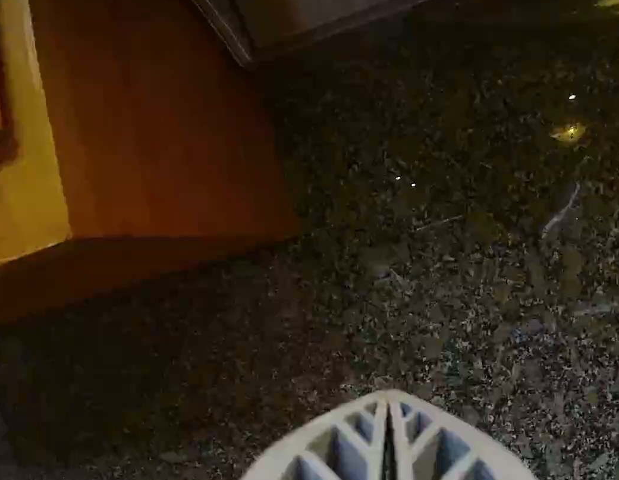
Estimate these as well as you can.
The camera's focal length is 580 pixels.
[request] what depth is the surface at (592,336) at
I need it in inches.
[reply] Roughly 17.4 inches from the viewpoint.
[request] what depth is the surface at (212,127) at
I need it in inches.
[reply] Roughly 17.0 inches from the viewpoint.
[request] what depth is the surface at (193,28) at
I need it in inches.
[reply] Roughly 17.6 inches from the viewpoint.
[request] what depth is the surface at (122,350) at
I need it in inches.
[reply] Roughly 23.8 inches from the viewpoint.
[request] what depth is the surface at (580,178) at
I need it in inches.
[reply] Roughly 17.5 inches from the viewpoint.
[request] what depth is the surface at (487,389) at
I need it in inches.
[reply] Roughly 18.6 inches from the viewpoint.
